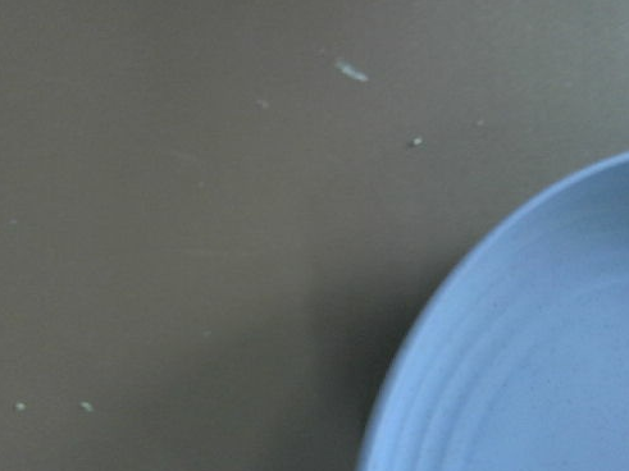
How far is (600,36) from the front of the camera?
0.194 metres

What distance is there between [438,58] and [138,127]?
0.092 m

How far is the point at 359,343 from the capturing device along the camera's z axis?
0.581ft

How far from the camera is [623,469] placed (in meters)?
0.185

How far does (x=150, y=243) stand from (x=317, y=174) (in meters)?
0.052

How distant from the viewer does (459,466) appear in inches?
6.87

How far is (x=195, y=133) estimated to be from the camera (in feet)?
0.562

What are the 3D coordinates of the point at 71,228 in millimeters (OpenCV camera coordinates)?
(-68, -2, 164)

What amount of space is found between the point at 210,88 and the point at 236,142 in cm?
1.7

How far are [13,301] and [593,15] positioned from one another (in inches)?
7.71

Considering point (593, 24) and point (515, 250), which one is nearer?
point (515, 250)

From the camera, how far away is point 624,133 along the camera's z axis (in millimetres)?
195

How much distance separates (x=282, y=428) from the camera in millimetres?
172

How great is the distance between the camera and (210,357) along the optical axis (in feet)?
0.556

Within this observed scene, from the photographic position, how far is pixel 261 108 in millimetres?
175

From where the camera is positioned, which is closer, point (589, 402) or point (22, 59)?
point (22, 59)

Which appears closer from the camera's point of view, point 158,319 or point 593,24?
point 158,319

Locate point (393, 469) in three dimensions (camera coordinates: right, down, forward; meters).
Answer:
(0.022, 0.066, 0.166)

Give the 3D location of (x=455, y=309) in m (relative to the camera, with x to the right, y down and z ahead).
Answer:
(0.040, 0.021, 0.171)

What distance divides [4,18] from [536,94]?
0.516ft

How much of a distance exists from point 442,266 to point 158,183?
8.8 cm
